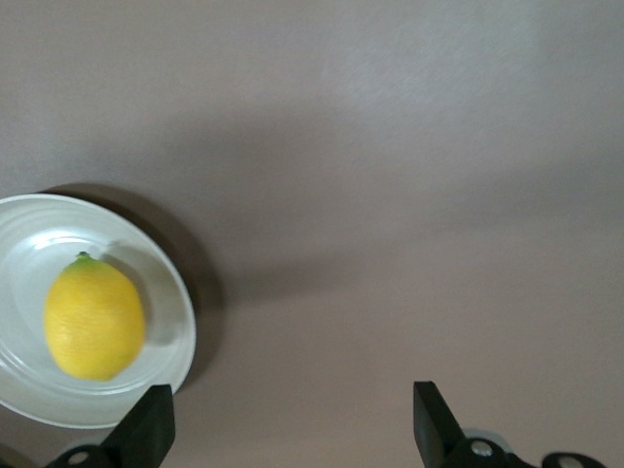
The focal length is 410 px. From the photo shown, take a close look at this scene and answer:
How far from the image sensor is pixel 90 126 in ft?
0.945

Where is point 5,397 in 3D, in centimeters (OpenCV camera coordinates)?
(-24.9, 13.3, 33.4)

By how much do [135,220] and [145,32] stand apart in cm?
13.0

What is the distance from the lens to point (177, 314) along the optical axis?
0.318m

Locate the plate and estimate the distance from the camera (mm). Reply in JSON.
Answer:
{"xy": [24, 238], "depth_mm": 300}

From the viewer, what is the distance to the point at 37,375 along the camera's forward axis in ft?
1.109

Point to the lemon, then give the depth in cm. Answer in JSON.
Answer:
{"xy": [94, 317], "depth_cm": 27.0}

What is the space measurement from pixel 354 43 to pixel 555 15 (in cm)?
13.1

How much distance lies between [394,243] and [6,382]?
0.332 meters

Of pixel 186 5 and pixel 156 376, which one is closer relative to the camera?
pixel 186 5

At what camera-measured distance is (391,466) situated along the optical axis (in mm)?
371

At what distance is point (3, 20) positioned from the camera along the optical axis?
27.0 centimetres

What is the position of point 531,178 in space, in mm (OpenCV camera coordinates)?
(158, -40, 290)

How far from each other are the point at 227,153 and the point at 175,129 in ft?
0.128

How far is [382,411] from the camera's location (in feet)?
1.158

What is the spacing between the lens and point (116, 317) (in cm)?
28.0

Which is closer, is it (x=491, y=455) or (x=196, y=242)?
(x=491, y=455)

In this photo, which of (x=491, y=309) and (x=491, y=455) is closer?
(x=491, y=455)

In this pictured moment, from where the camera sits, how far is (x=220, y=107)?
0.926 feet
